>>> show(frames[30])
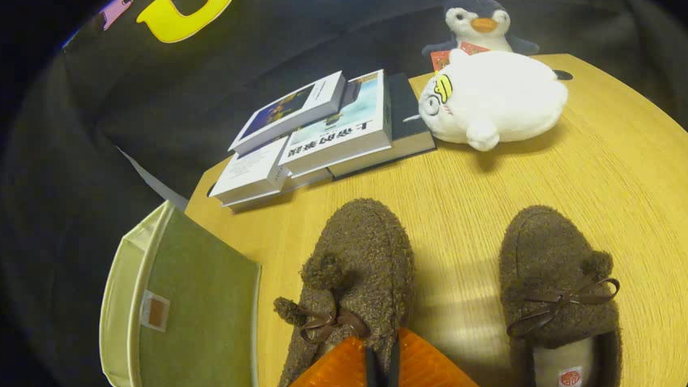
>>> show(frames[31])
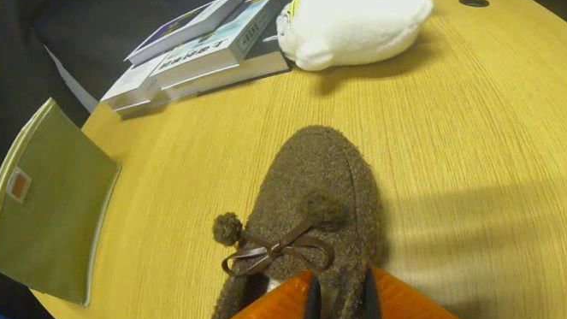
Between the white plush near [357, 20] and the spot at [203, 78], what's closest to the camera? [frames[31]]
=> white plush near [357, 20]
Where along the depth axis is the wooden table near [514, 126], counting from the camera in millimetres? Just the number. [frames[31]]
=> 175
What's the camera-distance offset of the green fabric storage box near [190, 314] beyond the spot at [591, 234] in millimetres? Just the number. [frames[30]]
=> 49
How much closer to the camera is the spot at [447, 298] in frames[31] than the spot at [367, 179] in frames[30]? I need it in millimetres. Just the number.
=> 246
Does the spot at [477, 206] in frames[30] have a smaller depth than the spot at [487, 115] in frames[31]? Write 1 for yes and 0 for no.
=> 0
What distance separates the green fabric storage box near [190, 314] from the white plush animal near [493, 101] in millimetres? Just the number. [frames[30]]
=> 421
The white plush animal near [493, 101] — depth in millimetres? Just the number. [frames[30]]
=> 247
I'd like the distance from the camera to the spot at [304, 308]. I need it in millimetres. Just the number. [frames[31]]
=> 102
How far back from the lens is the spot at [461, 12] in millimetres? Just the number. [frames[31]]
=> 305
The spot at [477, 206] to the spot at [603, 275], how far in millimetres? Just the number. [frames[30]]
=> 175
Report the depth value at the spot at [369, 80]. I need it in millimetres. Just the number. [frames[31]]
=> 287
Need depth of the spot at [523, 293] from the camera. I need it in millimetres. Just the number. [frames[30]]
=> 132
